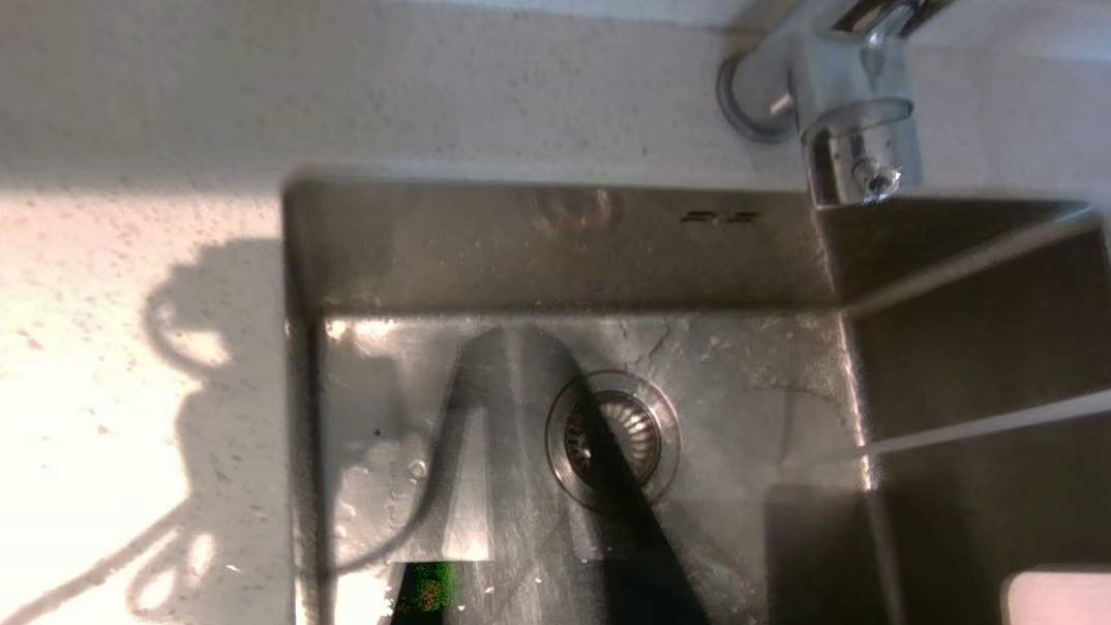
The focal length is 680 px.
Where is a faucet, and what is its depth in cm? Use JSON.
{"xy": [815, 84], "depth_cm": 29.8}
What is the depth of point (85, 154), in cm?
29.1
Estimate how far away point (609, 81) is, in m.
0.35
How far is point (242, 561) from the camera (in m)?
0.27
